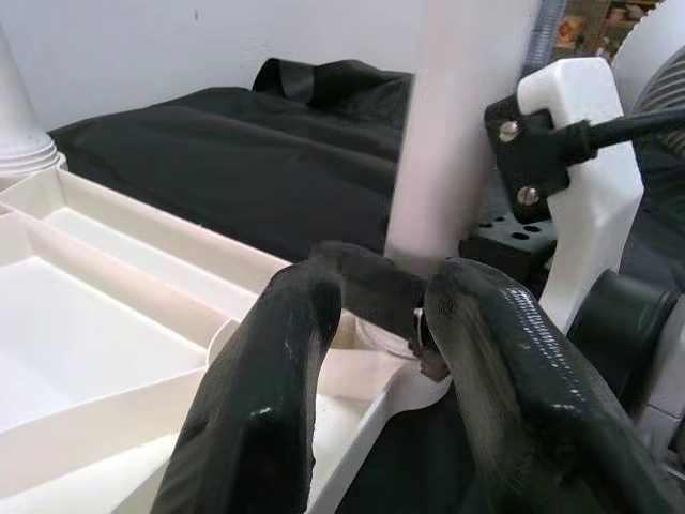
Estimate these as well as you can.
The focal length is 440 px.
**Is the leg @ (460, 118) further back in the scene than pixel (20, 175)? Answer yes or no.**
no

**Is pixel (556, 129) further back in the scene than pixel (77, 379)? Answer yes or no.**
no

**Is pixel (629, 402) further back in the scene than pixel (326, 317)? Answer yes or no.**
yes

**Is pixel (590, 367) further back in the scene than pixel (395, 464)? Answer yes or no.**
no

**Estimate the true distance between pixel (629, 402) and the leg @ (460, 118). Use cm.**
10.3

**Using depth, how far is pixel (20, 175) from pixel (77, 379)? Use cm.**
16.8

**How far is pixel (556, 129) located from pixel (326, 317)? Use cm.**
8.8

